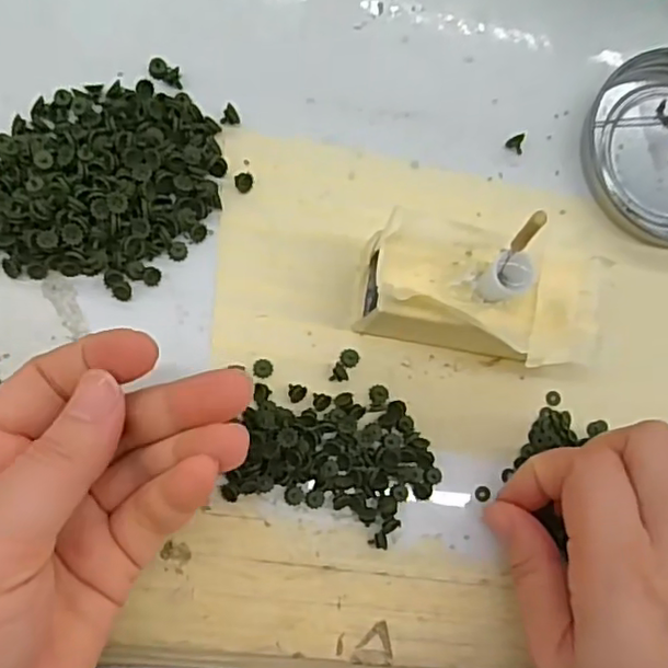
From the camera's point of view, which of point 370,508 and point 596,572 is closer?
point 596,572

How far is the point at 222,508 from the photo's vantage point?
0.753 ft

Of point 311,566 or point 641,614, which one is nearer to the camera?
point 641,614

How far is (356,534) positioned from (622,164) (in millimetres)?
188

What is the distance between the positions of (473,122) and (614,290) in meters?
0.089

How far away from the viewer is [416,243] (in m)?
0.233

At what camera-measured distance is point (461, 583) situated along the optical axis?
0.799ft

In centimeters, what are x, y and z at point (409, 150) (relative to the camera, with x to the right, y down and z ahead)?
(2.8, -7.0, 27.9)

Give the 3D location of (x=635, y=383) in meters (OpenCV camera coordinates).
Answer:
(0.122, 0.023, 0.278)

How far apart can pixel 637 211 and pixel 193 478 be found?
22.0cm

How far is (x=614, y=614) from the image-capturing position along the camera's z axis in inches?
7.67

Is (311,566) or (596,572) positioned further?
(311,566)

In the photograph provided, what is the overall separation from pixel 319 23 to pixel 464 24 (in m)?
0.060

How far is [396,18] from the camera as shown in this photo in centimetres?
28.9

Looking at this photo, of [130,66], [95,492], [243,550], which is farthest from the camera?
[130,66]

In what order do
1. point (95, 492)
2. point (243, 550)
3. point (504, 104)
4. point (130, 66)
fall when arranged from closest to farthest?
point (95, 492), point (243, 550), point (130, 66), point (504, 104)

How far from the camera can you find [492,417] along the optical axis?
26.1cm

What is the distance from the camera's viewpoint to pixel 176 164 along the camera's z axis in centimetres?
24.6

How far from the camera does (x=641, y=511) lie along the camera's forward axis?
21.5cm

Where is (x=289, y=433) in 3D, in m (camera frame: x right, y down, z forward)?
(-0.016, 0.037, 0.231)

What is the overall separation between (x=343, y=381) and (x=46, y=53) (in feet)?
0.536

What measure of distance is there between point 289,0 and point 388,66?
0.151 ft

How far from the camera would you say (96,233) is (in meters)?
0.232
